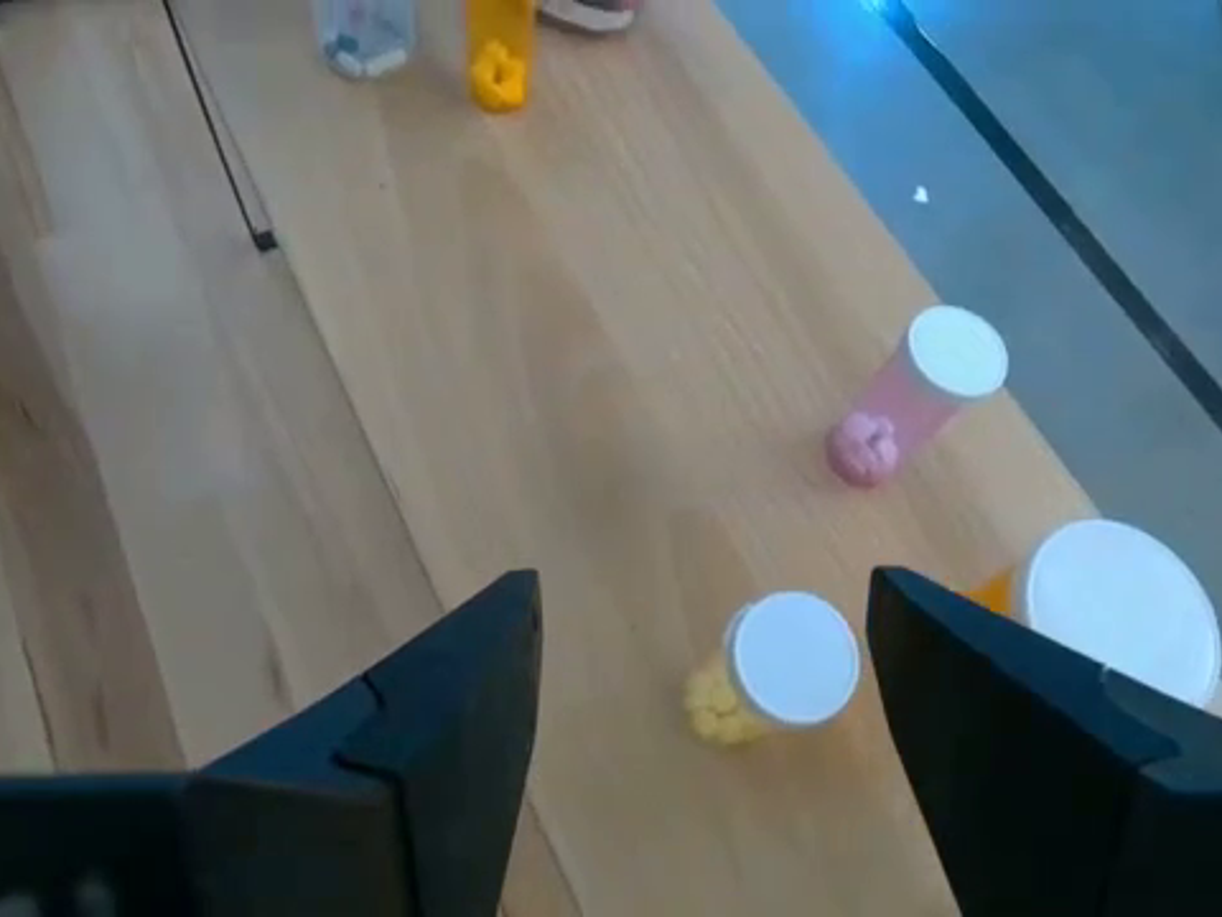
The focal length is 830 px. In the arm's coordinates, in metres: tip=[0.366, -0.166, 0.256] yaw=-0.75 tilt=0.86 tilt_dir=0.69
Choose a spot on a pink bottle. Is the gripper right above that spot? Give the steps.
Pink bottle: pixel (907, 403)
Spot straight below the gripper: (616, 743)
Offset right in the image ≈ 0.069 m
Offset up in the image ≈ 0.079 m
Image right, in the arm's axes = (cos(yaw), sin(yaw)) = (cos(-0.75), sin(-0.75)) = (0.732, -0.682)
Image up, in the arm's axes = (-sin(yaw), cos(yaw)) = (0.682, 0.732)
Move = offset right × image right + offset up × image up = 0.069 × (0.732, -0.682) + 0.079 × (0.682, 0.732) = (0.104, 0.011) m
Target = tip + move = (0.366, -0.166) + (0.104, 0.011) = (0.470, -0.155) m
Length of the move = √(0.104² + 0.011²) = 0.105 m
Lined up (within 0.02 m)? 0.105 ≥ 0.02, so no
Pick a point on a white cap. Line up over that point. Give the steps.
White cap: pixel (1121, 612)
Spot straight below the gripper: (616, 743)
Offset right in the image ≈ 0.101 m
Offset up in the image ≈ 0.019 m
Image right, in the arm's axes = (cos(yaw), sin(yaw)) = (cos(-0.75), sin(-0.75)) = (0.732, -0.682)
Image up, in the arm's axes = (-sin(yaw), cos(yaw)) = (0.682, 0.732)
Move = offset right × image right + offset up × image up = 0.101 × (0.732, -0.682) + 0.019 × (0.682, 0.732) = (0.087, -0.055) m
Target = tip + move = (0.366, -0.166) + (0.087, -0.055) = (0.453, -0.221) m
Length of the move = √(0.087² + (-0.055)²) = 0.103 m
Lined up before moving (within 0.02 m)? 0.103 ≥ 0.02, so no
